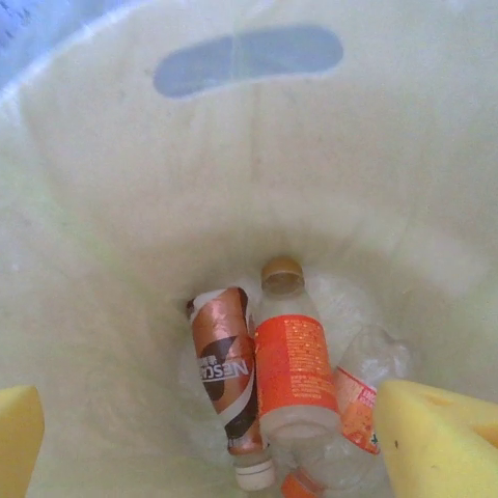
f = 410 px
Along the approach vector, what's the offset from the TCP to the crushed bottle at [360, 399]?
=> 15.6 cm
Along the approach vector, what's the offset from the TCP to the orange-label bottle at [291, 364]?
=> 16.4 cm
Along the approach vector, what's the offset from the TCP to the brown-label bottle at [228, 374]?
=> 18.8 cm
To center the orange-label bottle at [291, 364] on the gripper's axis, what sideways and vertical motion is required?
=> Right 6.4 cm and down 13.2 cm
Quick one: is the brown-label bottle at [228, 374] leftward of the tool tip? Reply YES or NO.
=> NO
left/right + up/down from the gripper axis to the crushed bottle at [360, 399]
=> Right 11.7 cm and down 16.0 cm
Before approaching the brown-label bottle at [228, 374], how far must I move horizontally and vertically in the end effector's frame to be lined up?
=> Right 2.0 cm and down 16.3 cm
